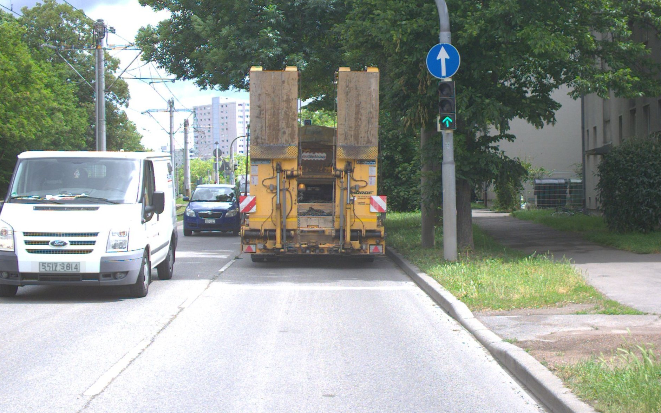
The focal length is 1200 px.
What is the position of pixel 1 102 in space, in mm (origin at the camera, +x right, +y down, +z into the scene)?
(-17730, -5550, 64739)

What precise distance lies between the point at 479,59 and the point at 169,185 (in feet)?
21.5

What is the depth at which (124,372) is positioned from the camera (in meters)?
9.68

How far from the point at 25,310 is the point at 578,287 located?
7.10m

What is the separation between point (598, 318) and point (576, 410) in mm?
5830

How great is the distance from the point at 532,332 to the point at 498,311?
202 centimetres

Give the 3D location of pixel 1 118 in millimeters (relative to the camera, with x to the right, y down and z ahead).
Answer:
(-19261, -5115, 70457)

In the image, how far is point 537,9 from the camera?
20.1 m

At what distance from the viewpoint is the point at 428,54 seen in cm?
2107

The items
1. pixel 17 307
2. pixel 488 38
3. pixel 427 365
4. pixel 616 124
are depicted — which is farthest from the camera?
pixel 616 124

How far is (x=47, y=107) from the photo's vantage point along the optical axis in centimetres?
7525

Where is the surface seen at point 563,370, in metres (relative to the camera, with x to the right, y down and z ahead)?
(1.79, 1.25, 9.25)

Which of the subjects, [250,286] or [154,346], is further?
[250,286]

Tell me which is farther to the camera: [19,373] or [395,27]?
[395,27]

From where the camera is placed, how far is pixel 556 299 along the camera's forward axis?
14765 mm

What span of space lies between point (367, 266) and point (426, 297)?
570 cm

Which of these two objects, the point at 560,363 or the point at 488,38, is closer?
the point at 560,363

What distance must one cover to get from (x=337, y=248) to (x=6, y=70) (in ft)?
178

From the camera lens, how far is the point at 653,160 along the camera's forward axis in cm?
2525

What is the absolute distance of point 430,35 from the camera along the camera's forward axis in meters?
21.7

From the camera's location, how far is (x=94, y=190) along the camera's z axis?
17290 millimetres

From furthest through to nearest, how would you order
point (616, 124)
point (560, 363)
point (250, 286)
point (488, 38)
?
point (616, 124)
point (488, 38)
point (250, 286)
point (560, 363)

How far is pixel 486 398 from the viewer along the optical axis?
28.6 ft
